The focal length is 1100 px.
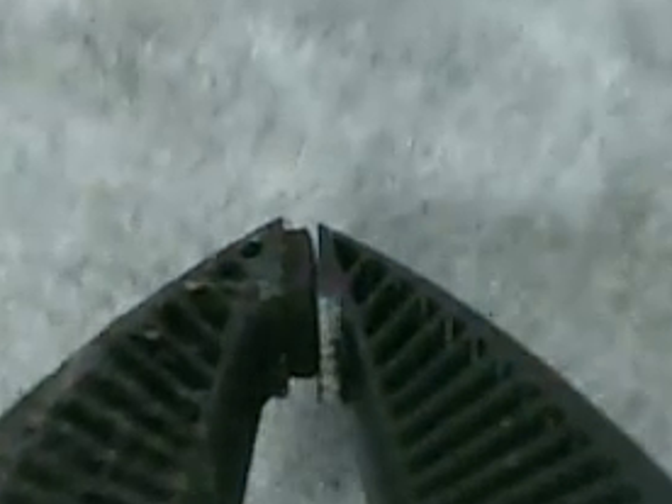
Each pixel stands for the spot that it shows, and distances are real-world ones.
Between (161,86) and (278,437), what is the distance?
0.05 m

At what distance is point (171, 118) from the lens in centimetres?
14.5

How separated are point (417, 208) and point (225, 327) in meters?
0.04

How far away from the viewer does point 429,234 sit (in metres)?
0.15

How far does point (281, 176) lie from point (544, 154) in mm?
35

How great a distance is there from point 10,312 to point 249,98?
0.04 meters

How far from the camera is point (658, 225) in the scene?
0.486ft

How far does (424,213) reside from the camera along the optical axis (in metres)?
0.15

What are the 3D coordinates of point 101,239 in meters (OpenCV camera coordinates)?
(-0.030, -0.002, 0.146)

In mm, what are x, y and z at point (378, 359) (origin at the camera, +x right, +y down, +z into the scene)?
(4, 11, 114)

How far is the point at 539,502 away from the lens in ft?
0.31

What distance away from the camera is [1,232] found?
0.14 m

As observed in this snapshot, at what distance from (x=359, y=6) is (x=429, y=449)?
67 millimetres

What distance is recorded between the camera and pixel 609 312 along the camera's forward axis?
0.15 meters

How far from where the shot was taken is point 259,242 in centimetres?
12.6

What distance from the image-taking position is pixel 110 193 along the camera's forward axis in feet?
0.48

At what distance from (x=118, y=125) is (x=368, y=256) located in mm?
42

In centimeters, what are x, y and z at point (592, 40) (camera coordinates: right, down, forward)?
(3.5, -2.9, 14.6)
